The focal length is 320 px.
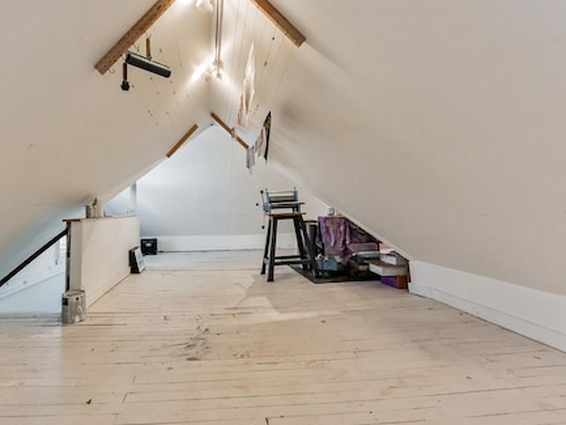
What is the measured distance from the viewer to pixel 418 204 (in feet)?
8.24

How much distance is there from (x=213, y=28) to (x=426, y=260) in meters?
3.04

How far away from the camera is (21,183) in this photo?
1928 millimetres

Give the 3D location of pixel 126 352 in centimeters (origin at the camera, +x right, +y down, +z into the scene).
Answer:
(-104, 92, 195)

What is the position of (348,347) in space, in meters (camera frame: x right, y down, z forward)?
(0.40, 0.88, 2.20)

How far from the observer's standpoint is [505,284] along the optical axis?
2.70 metres

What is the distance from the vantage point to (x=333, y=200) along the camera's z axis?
4171mm

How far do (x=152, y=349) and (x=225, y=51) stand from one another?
9.00ft

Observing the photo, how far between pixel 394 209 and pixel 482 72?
5.70 feet

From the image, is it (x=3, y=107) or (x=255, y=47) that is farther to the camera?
(x=255, y=47)

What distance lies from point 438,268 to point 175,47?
3.17 m

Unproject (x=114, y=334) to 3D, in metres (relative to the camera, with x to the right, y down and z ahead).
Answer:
(-1.28, 0.92, 2.23)

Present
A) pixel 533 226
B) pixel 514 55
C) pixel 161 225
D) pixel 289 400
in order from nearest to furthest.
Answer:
pixel 514 55 < pixel 289 400 < pixel 533 226 < pixel 161 225

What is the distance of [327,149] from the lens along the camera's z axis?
9.70 ft

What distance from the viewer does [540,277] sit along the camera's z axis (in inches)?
90.8

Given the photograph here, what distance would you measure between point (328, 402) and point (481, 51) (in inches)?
61.0

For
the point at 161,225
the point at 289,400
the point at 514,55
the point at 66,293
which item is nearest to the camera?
the point at 514,55

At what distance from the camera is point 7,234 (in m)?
2.34

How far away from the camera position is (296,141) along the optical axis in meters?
3.52

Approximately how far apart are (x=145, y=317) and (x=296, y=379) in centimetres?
156

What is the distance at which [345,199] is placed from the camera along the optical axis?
367 cm

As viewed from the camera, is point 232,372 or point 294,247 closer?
point 232,372

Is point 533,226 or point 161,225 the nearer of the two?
point 533,226
